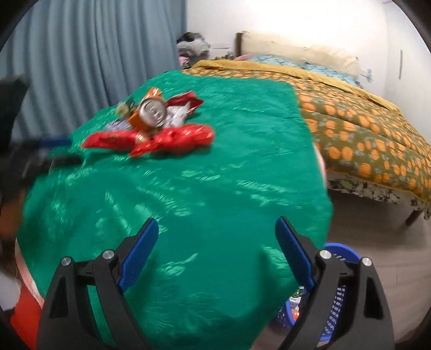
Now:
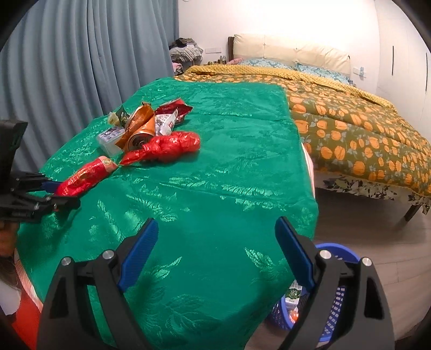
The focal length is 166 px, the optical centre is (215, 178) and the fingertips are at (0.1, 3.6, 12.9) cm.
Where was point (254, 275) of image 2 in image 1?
[267, 272]
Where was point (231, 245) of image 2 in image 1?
[246, 241]
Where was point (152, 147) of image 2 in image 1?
[164, 139]
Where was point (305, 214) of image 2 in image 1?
[320, 212]
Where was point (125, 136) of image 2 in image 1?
[135, 127]
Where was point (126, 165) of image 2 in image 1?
[136, 157]
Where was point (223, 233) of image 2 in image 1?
[238, 229]
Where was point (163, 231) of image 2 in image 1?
[177, 226]
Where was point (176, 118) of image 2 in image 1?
[187, 111]
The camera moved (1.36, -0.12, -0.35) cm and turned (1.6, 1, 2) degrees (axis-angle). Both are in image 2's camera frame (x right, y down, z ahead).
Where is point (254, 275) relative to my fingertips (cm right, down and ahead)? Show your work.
Same point in image 1: (267, 272)
Lens distortion: too large to triangulate
Depth ≈ 11.6 cm
Right of the camera ≈ 3.2 cm
Down from the camera ≈ 7.9 cm
From the fingertips = (right, down, depth) - fingertips = (3.2, 7.9, 11.6) - (0.1, 3.6, 12.9) = (3.1, 4.3, -1.3) cm
Would closing now pinch that exact spot? no
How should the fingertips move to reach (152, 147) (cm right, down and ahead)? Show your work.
Same point in image 1: (164, 139)
Lens distortion: small
With the camera's turn undone = (164, 139) rotated by (-1.6, -1, -2) degrees = (160, 146)
Shift in x = 160 - 152 = 8 px, too small to triangulate
Depth ≈ 22.5 cm
Right of the camera ≈ -9.2 cm
Down from the camera ≈ -4.4 cm
From the fingertips = (right, down, depth) - fingertips = (-9.2, -4.4, 22.5) - (0.1, 3.6, 12.9) = (-9.3, -8.0, 9.6) cm
Would closing now pinch that exact spot? no
